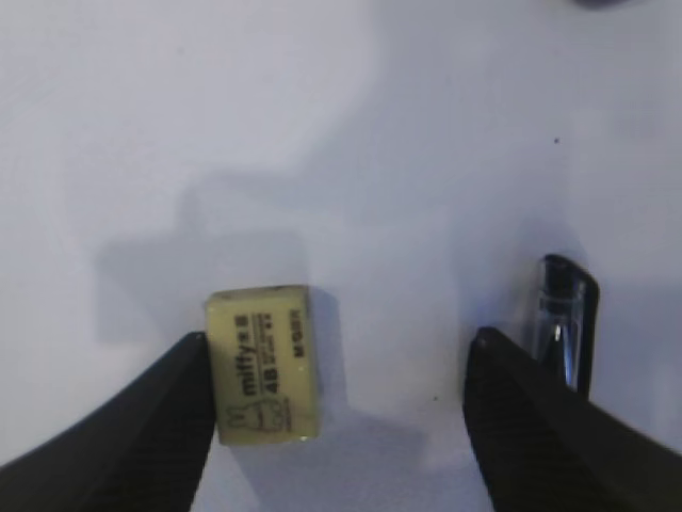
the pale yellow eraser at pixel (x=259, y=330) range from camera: 10.8 centimeters.
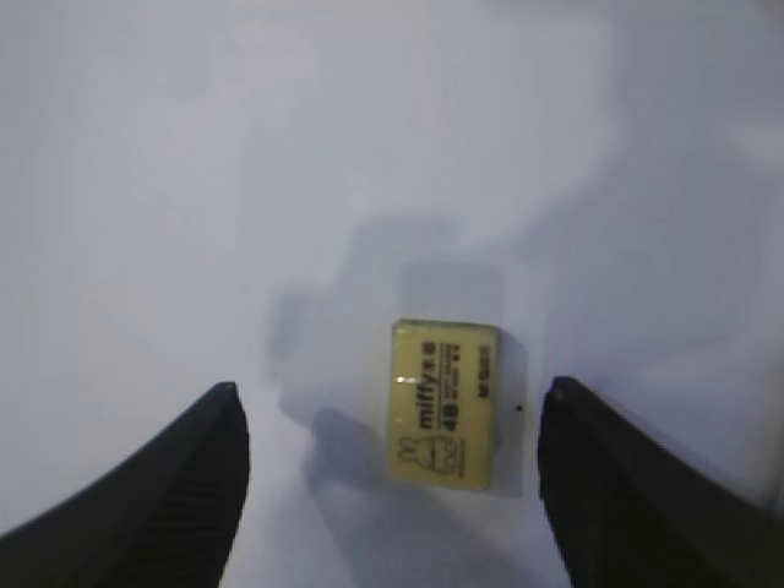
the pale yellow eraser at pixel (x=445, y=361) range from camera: 11.9 centimeters.
